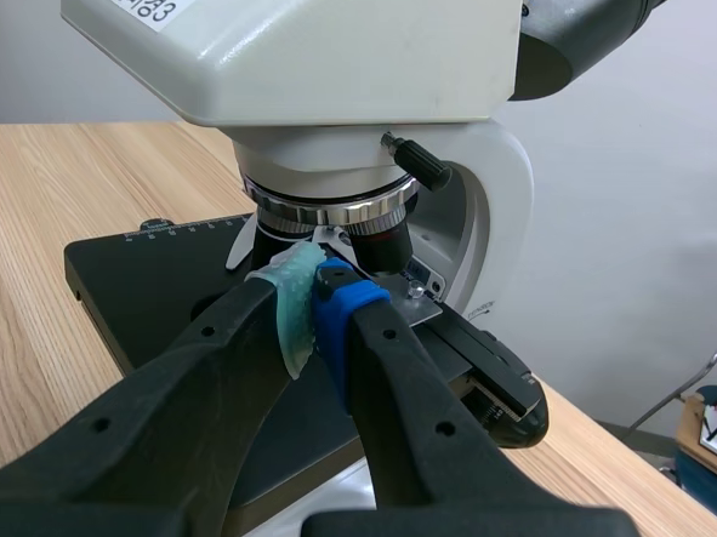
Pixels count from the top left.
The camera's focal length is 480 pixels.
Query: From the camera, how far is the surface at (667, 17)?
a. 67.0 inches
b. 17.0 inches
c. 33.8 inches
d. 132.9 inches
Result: c.
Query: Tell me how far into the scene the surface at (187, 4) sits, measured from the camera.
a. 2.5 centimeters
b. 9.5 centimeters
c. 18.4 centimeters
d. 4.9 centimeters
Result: b.
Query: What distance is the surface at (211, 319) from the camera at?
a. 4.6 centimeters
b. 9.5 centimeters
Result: b.
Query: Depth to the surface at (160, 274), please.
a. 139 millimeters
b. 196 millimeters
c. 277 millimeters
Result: b.
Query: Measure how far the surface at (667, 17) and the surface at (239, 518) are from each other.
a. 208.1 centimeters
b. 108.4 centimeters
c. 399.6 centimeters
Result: b.
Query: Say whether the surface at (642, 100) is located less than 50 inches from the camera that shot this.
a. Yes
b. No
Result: a.
